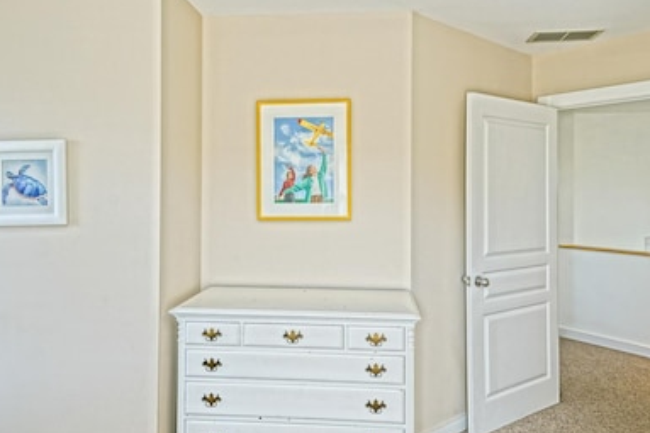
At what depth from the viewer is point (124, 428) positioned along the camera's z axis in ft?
6.84

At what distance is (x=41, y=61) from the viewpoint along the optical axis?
2039 mm

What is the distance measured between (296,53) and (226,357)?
165 cm

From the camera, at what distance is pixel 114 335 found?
81.5 inches

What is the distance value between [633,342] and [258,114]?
3.99m

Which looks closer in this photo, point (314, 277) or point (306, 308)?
point (306, 308)

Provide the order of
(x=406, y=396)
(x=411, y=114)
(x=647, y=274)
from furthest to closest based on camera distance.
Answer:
(x=647, y=274) > (x=411, y=114) > (x=406, y=396)

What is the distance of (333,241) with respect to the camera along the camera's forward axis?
2.44 meters

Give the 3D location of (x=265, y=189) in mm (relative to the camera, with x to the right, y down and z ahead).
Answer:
(-333, -162, 2458)

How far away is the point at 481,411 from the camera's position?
2.61m

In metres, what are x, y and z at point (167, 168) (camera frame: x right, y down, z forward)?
(-0.76, -0.24, 2.11)

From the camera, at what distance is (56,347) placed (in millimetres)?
2081

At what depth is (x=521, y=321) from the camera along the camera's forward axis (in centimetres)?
278

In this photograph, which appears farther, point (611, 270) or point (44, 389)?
point (611, 270)

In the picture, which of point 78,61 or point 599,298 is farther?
point 599,298

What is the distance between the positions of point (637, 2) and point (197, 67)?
2.41 metres

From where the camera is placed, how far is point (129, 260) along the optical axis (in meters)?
2.05

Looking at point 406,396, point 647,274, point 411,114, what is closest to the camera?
point 406,396

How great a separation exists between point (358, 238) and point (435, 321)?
2.23ft

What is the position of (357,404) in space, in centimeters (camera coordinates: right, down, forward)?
(15, 83, 195)

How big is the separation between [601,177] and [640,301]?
55.8 inches

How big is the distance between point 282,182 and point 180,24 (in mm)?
977

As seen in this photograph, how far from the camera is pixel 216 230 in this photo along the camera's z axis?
2.49 m
